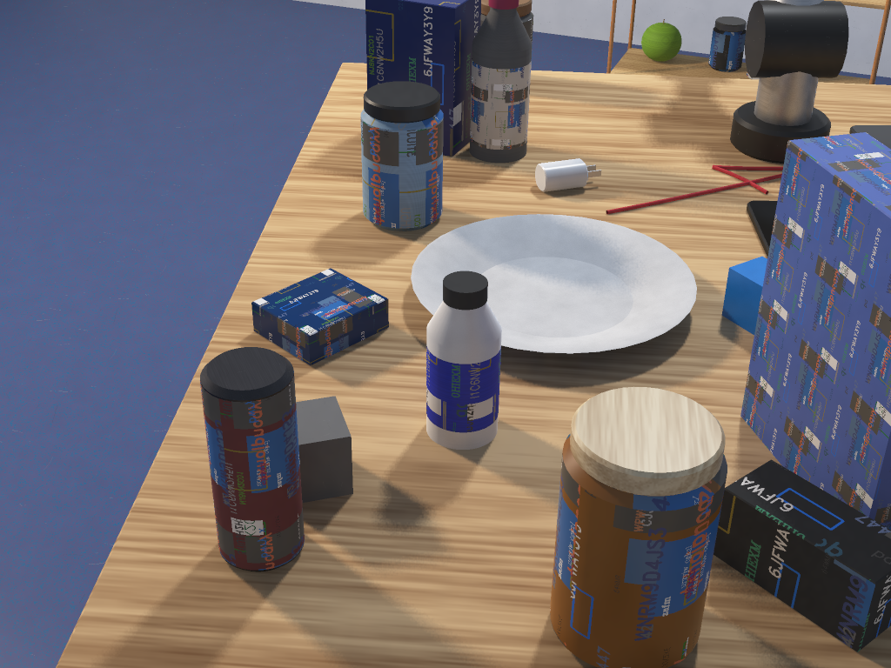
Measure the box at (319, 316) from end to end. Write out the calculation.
True span: about 9.4 cm
Opposite edges: (268, 339), (376, 292)
Span in pixels = sqrt((376 - 268)^2 + (339 - 292)^2) = 118 px
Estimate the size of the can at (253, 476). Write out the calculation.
True span: about 13.9 cm
Opposite edges: (245, 347), (259, 571)
Span in pixels = sqrt((259 - 245)^2 + (571 - 347)^2) = 224 px
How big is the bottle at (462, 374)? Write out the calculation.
True span: about 12.6 cm
Opposite edges: (460, 449), (466, 272)
Span in pixels = sqrt((466 - 460)^2 + (449 - 272)^2) = 177 px
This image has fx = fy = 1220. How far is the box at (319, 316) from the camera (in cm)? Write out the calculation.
Distance = focal length * true span / span in pixels = 1220 * 9.4 / 118 = 97.2 cm
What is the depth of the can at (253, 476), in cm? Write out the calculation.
Distance = focal length * true span / span in pixels = 1220 * 13.9 / 224 = 75.7 cm
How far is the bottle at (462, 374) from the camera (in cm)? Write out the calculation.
Distance = focal length * true span / span in pixels = 1220 * 12.6 / 177 = 86.8 cm
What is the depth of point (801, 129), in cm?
126.9
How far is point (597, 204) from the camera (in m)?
1.189
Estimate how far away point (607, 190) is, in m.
1.216
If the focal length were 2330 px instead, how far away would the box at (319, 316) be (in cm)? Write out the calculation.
Distance = focal length * true span / span in pixels = 2330 * 9.4 / 118 = 185.6 cm
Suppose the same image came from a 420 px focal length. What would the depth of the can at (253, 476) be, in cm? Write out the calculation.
Distance = focal length * true span / span in pixels = 420 * 13.9 / 224 = 26.1 cm
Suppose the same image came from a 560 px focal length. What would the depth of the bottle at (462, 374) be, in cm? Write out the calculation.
Distance = focal length * true span / span in pixels = 560 * 12.6 / 177 = 39.9 cm
